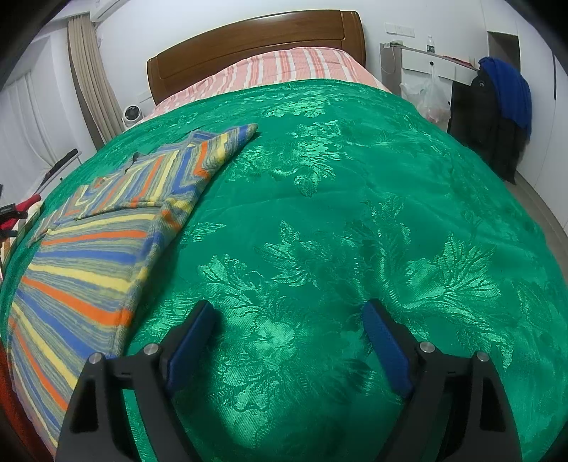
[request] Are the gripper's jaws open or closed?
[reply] The gripper's jaws are open.
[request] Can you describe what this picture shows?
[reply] A gripper's two dark fingers reach over a bed with a shiny green patterned cover, where a striped knit garment is laid out on the left.
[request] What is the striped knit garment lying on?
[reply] The green bed cover.
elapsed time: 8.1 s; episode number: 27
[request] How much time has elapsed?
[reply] The elapsed time is 8.1 s.
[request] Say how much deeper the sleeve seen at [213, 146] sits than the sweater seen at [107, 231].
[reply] 8.6 centimeters.
